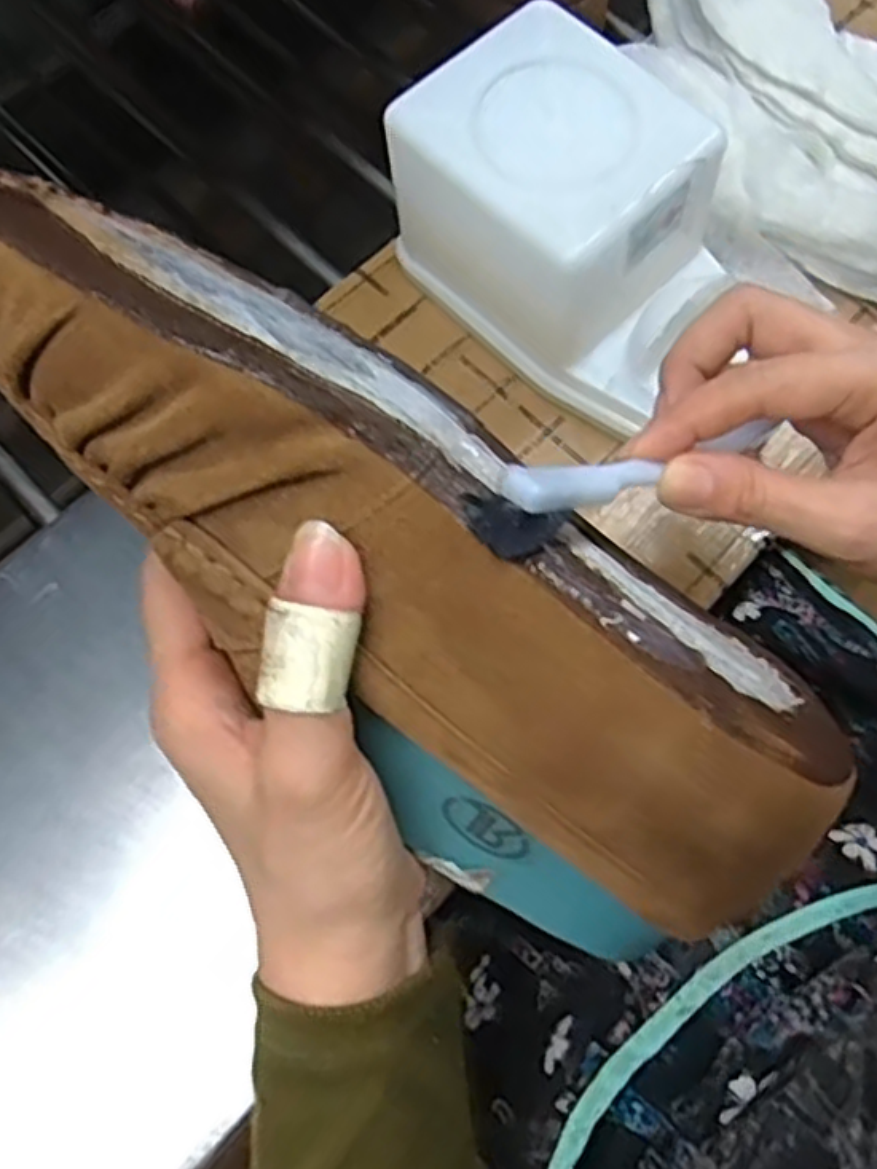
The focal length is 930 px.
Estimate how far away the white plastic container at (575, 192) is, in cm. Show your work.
Edge pixels: (404, 92), (696, 315)
Physical size ≈ 16.0 cm
Size in pixels = √((696 − 404)² + (315 − 92)²) = 367 px
Distance = focal length × physical size ÷ size in pixels = 930 × 16.0 ÷ 367 = 40.5 cm
